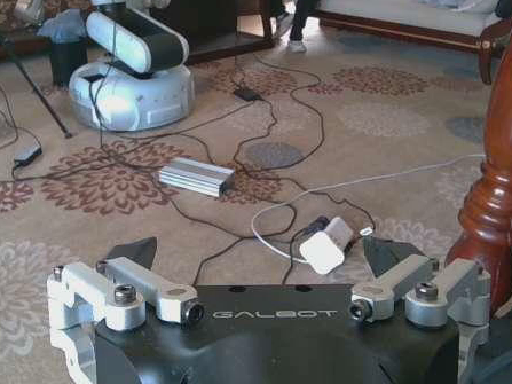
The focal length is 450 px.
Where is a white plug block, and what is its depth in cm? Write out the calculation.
Pixel: (322, 250)
Opposite edges: (318, 231), (343, 262)
Apparent size = √((343 − 318)² + (262 − 231)²) = 40 px
True size ≈ 10.2 cm
Distance = focal length × true size ÷ apparent size = 450 × 10.2 ÷ 40 = 114.8 cm
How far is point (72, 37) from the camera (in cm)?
248.5
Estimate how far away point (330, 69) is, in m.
3.05
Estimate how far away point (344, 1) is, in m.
3.42
